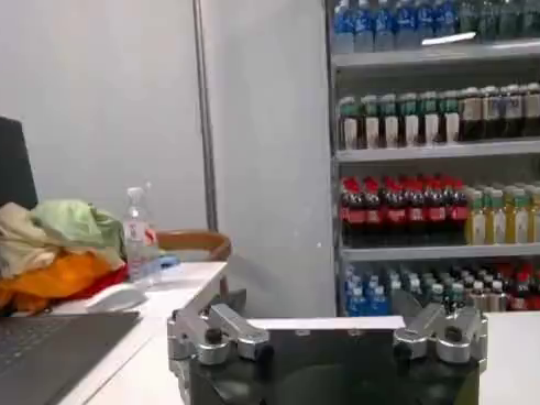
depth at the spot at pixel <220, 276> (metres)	0.94
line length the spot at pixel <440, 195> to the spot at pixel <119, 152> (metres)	1.64
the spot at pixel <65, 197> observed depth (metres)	2.11
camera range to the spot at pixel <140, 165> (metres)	2.02
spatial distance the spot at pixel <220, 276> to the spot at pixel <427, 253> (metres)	0.74
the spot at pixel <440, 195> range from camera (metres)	1.25
